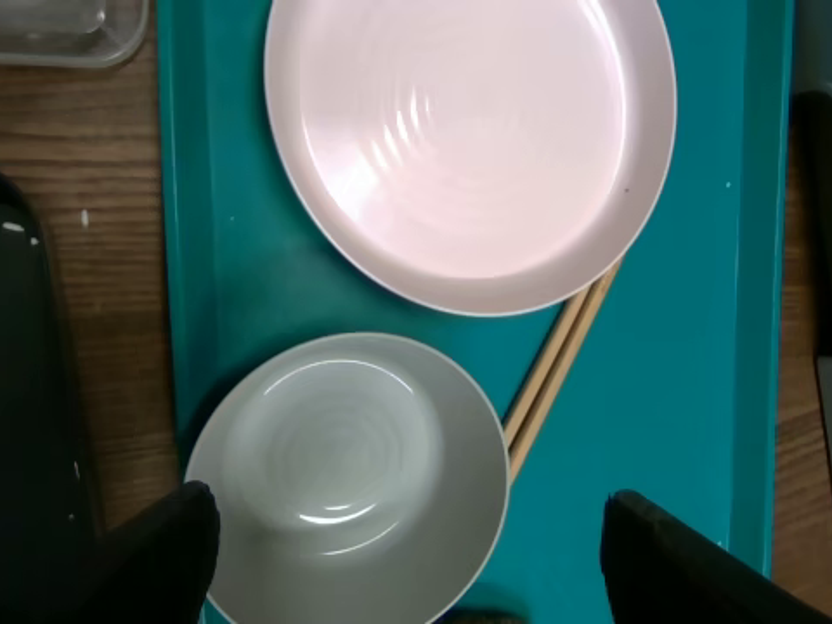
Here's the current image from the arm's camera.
Compute the lateral displacement of the teal tray at (659,427) from the center of the fingertips.

right 0.132 m

What's the along-axis gap between the gripper tips and the teal tray at (659,427)?

around 0.173 m

The white bowl at (351,453) is to the right of the end effector, true?

no

Give the along-axis distance from the fingertip plane to the white bowl at (351,453).

around 0.123 m

